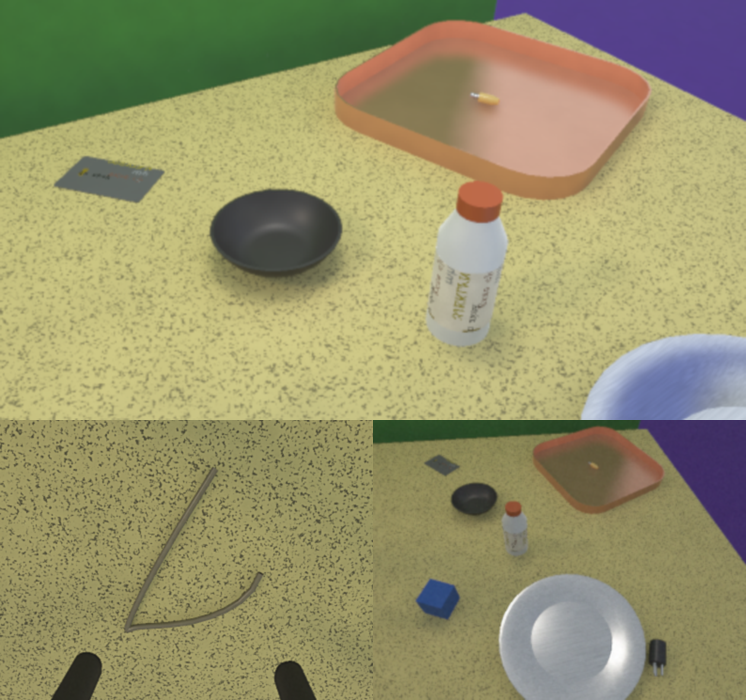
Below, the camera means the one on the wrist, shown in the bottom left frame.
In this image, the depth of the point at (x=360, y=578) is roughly 11.9 inches.
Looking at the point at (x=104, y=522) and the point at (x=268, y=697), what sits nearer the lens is the point at (x=104, y=522).
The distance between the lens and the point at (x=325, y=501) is 10.9 inches.
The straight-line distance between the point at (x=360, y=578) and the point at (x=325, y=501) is 3.4 inches.
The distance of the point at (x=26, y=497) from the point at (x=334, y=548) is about 11.0 inches.
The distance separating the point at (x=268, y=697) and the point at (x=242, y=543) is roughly 7.3 inches.
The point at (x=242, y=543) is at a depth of 11.4 inches.
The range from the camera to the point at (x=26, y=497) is 10.9 inches.
